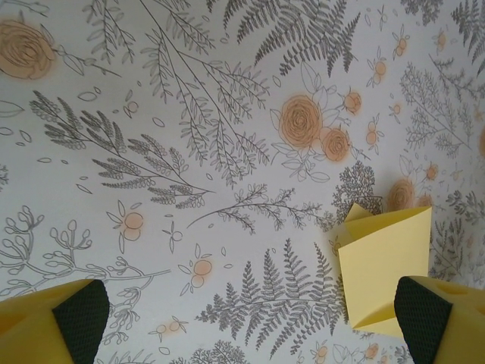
[INFO] distance, fingertips to the printed rose at <27, 57>: 155 millimeters
[INFO] the yellow paper at <388, 249> distance from fingertips: 204 millimeters
